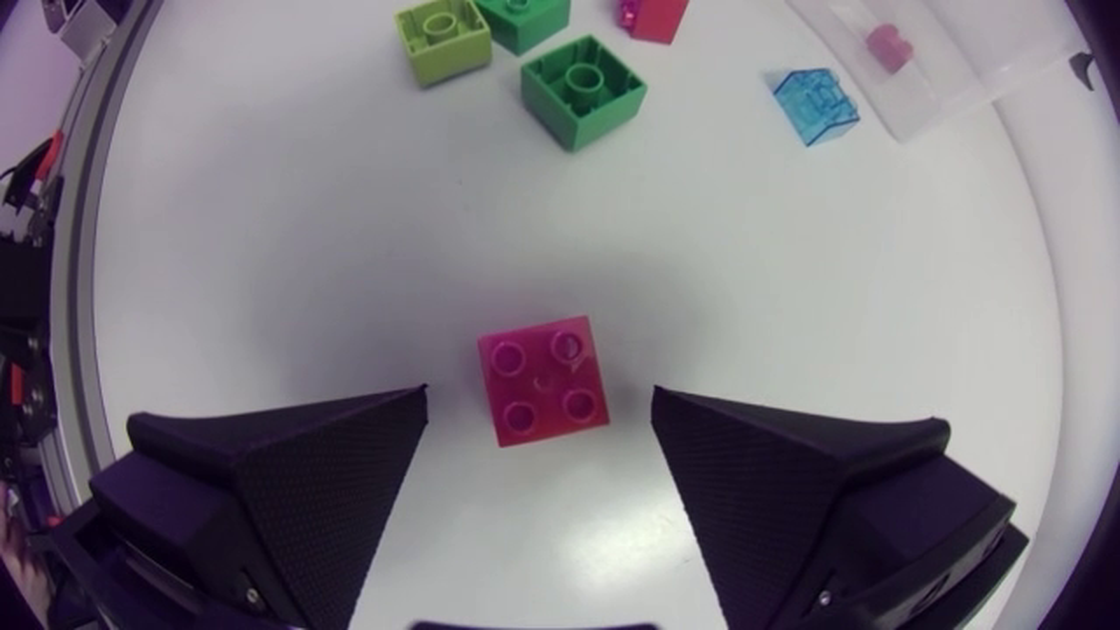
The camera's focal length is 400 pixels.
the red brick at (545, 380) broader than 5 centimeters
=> No
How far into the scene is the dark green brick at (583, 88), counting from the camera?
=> ~13.0 centimeters
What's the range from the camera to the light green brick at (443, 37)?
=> ~12.7 centimeters
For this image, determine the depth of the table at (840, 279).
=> ~13.6 centimeters
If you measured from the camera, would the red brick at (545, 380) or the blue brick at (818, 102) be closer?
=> The red brick
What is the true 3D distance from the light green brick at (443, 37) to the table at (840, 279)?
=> ~19.0 centimeters
